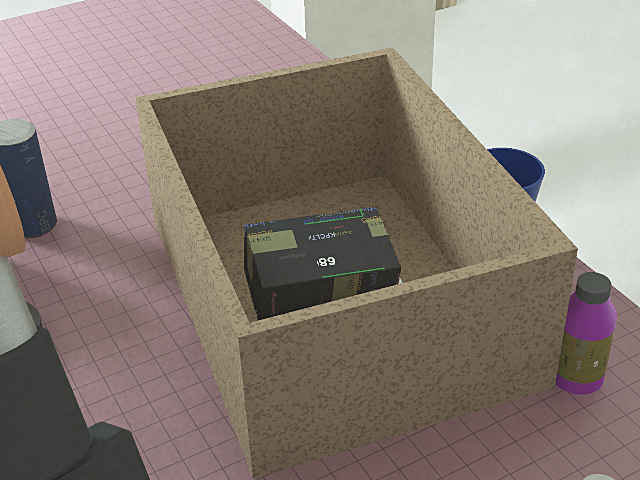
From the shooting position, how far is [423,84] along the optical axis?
1075 mm

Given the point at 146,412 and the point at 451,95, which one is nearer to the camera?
the point at 146,412

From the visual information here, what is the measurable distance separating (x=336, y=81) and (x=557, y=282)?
39.2cm

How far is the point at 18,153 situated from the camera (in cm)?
108.5

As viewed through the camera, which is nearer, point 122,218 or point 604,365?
point 604,365

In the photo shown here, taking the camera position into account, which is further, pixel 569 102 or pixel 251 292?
pixel 569 102

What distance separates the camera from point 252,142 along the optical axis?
3.737ft

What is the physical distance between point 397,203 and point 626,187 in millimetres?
1526

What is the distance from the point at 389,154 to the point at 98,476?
0.75 m

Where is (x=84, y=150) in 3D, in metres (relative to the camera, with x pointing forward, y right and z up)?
(1.305, -0.308, 0.117)

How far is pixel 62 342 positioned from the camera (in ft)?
3.34

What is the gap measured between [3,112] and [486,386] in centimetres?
82.2

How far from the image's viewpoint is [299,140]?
116.0 centimetres

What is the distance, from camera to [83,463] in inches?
20.11

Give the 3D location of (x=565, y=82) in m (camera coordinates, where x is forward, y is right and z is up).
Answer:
(2.981, 0.734, 0.471)

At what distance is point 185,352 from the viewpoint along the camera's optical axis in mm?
1002

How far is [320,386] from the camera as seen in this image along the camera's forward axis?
32.89 inches
